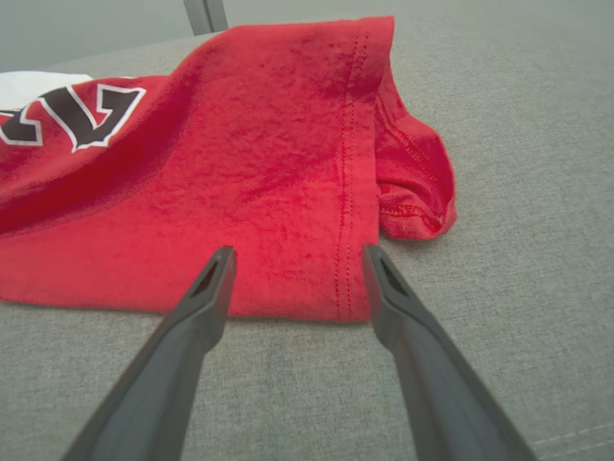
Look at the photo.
I'd like the distance from the camera to the hem at (x=348, y=212).
Answer:
14.9 cm
How far apart, point to point, are the point at (x=95, y=387) and the hem at (x=348, y=212)?
Answer:
14.2 cm
Guess how far the point at (x=95, y=387) is from the lens.
Answer:
13.7 cm
distance the point at (x=89, y=205) and the point at (x=373, y=430)
Answer:
18.1 cm
Compute the depth of the point at (x=18, y=24) in camera coordinates.
Answer:
56.3 cm
